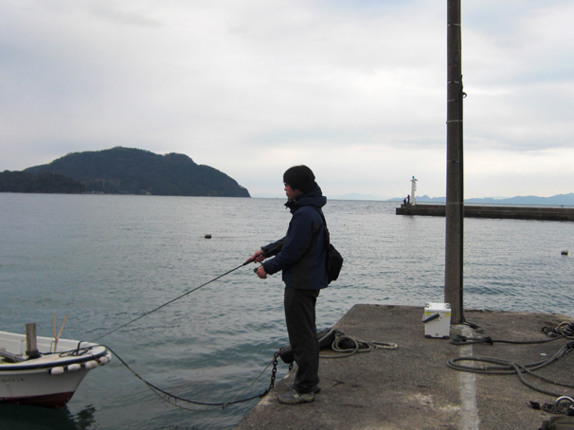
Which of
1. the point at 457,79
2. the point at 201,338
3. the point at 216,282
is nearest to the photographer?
the point at 457,79

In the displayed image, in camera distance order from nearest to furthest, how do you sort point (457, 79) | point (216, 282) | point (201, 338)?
point (457, 79)
point (201, 338)
point (216, 282)

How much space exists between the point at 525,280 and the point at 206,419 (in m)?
17.4

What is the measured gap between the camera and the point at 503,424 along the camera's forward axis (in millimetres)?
3907

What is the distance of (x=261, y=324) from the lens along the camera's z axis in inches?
486

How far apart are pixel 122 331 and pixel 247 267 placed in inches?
472

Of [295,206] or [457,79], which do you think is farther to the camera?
[457,79]

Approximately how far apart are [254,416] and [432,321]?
3.29 metres

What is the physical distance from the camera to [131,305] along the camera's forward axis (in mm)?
14929

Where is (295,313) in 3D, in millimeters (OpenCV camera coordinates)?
(85, 911, 4478)

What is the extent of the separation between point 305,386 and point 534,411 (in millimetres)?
2082

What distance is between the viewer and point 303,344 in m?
4.52

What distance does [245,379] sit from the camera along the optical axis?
844cm

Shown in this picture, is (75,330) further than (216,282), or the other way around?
(216,282)

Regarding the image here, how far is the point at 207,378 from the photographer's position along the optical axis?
8.54 metres

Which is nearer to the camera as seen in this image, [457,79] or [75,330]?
[457,79]

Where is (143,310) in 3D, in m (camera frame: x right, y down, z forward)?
(-4.15, 2.78, 14.30)

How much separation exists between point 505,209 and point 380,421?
78.8 meters

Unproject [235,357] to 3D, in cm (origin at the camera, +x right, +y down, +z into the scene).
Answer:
(-102, 285, 968)

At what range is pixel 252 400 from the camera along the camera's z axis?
756 centimetres

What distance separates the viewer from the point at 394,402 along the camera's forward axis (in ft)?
14.8

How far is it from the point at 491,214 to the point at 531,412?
76334 millimetres

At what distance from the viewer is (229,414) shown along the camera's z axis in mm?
6899
